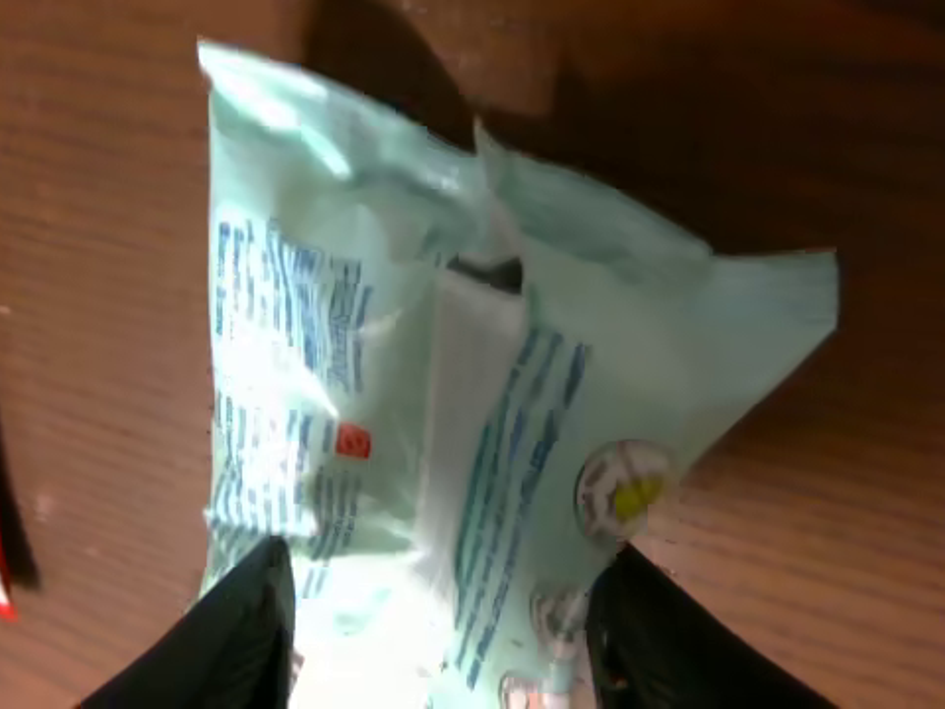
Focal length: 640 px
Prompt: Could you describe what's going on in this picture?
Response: A pale green, shiny packet with blue printed text and a small red square lies on a brown, wood-like surface. Two dark gripper fingers reach in from the bottom, one on either side of the packet. A bit of something red shows at the left edge, and the image is rather blurry.

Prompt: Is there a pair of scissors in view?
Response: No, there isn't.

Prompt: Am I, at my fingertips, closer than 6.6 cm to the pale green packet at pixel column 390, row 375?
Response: yes

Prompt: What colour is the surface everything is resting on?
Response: Brown

